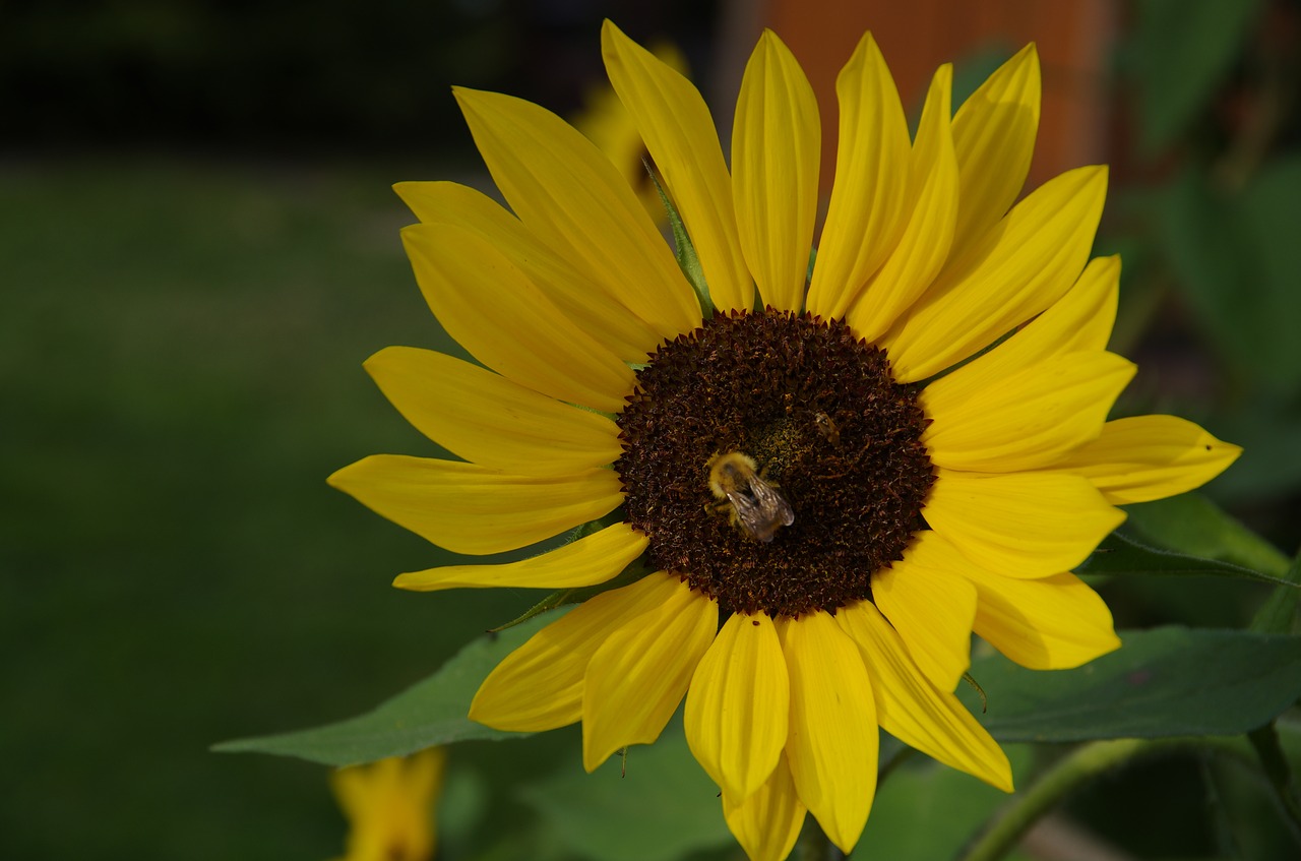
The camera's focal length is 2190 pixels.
### Need to know how long the yellow petal @ (477, 501) is before moving on. [centimeters] Digits only.
4.5

### Exceeds 9.5cm in width: the dark brown disc florets @ (791, 450)? Return a boolean.
false

### The yellow petal @ (477, 501) width in centimeters? Digits only.
1.3

